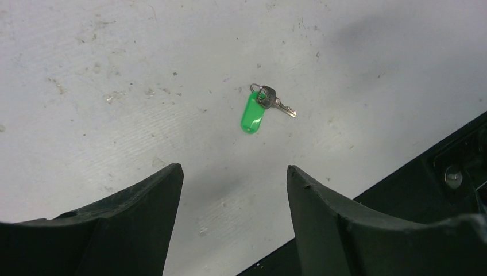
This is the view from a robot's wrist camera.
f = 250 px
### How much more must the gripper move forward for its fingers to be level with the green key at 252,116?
4.5in.

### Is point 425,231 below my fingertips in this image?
Yes.

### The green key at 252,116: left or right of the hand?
Right, judging by the image.

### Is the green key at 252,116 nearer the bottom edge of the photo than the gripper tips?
No.

